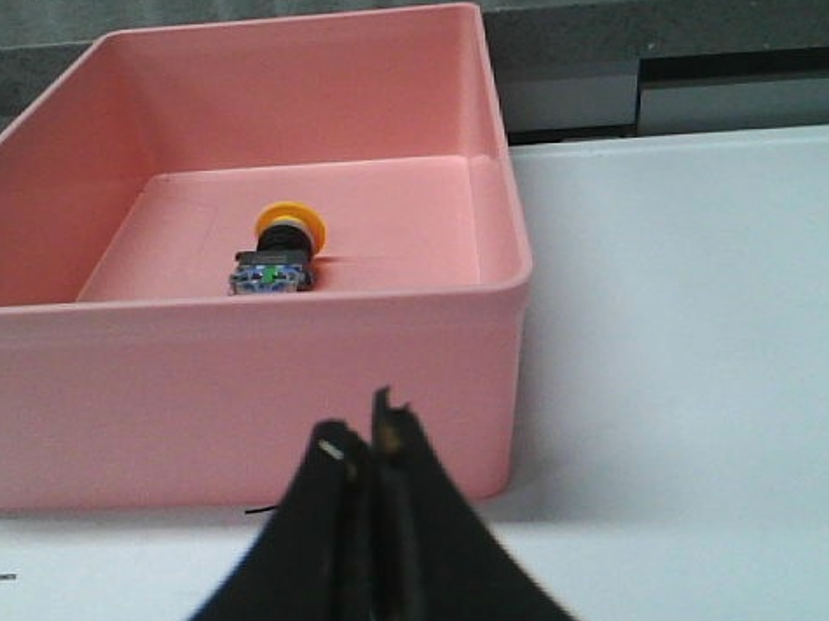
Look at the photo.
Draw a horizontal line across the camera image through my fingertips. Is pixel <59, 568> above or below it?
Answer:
below
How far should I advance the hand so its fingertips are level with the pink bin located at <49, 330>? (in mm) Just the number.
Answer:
156
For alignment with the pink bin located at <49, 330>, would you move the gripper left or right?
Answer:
left
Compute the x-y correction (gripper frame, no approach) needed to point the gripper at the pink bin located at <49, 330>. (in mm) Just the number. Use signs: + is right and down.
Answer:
-103, 53
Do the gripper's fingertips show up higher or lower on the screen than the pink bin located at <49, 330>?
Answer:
lower
